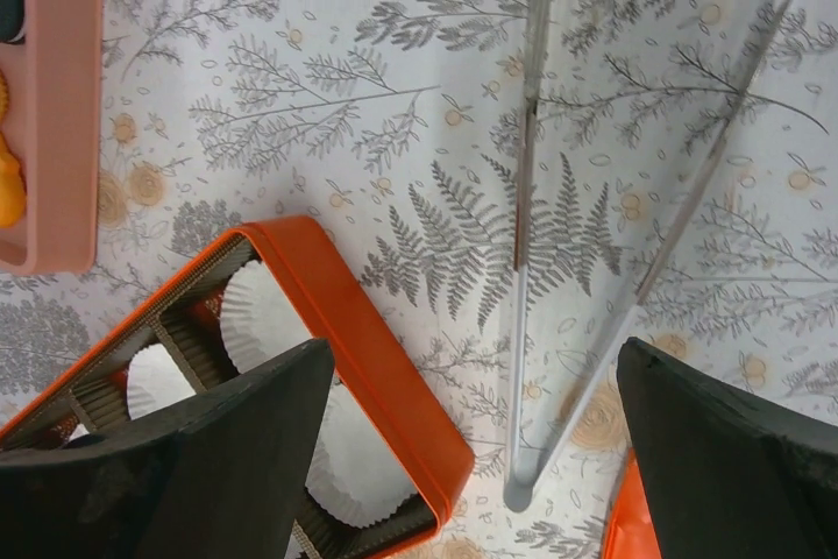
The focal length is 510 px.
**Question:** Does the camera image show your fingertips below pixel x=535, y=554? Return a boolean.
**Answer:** false

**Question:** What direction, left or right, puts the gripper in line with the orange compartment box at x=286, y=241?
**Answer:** left

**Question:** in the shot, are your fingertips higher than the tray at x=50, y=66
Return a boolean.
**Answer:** false

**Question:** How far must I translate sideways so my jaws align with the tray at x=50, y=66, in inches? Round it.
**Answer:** 10 inches to the left

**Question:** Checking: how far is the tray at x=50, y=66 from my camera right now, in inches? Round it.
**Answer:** ~12 inches

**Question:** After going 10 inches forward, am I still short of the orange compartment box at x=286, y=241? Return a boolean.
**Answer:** false

